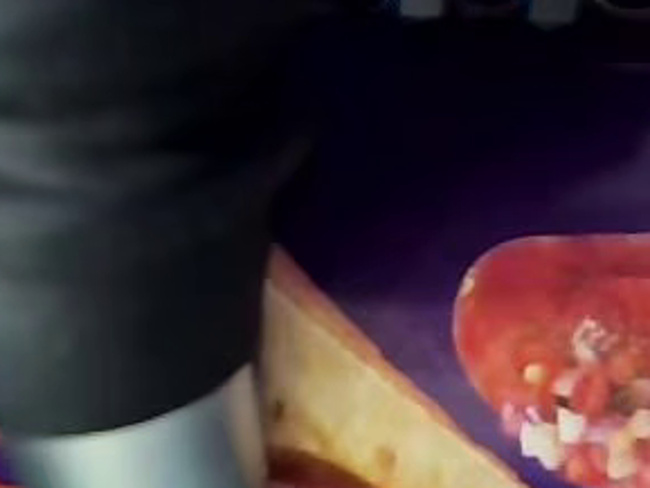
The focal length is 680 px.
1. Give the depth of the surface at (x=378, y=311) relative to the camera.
0.082 m
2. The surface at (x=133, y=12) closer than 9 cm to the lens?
yes
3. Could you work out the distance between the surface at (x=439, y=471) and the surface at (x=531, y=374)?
0.017 m
